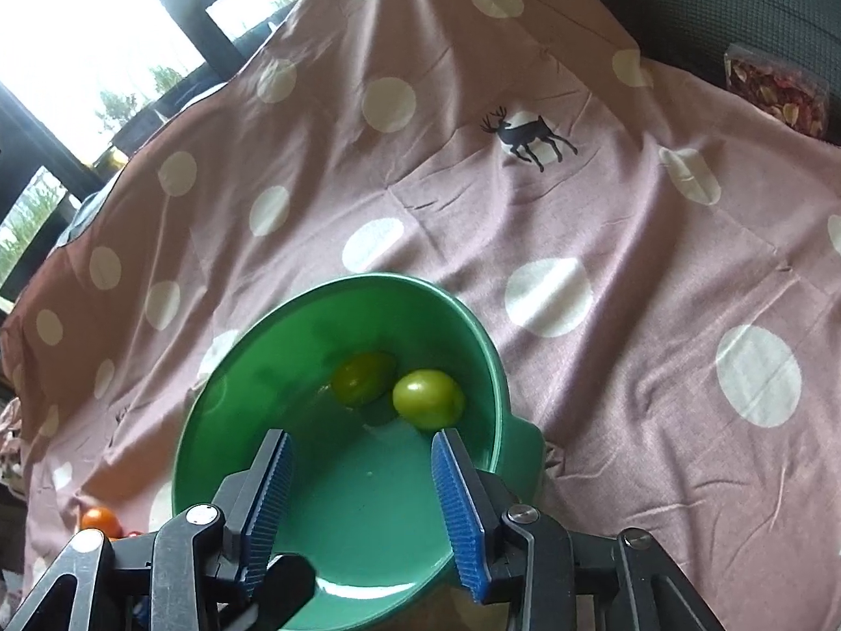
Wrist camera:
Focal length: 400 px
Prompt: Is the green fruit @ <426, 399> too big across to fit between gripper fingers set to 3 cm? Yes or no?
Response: Yes

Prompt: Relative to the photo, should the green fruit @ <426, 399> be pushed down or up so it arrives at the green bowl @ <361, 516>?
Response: Down

